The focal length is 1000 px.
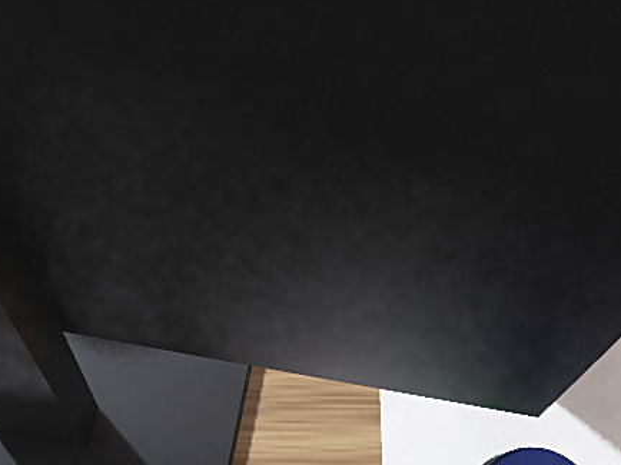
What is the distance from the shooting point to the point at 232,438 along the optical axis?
1.926 ft

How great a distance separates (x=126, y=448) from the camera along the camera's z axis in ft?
1.906

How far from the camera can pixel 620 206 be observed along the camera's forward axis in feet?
0.928

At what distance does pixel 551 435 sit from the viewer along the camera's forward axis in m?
0.610

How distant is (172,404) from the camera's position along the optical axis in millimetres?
593

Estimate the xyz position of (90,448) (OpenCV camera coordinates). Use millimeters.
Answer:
(-126, 124, 580)

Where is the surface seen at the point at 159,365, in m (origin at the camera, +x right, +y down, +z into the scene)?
(-0.090, 0.080, 0.603)

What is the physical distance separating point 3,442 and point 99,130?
34.0 cm

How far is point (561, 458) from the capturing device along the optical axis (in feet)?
1.544

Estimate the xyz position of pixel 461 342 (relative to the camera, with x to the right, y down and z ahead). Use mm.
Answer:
(60, 44, 400)

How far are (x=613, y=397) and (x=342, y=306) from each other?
30.3 cm

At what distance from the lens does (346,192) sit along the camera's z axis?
0.993ft

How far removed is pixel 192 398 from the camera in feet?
1.954

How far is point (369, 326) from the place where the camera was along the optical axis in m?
0.401
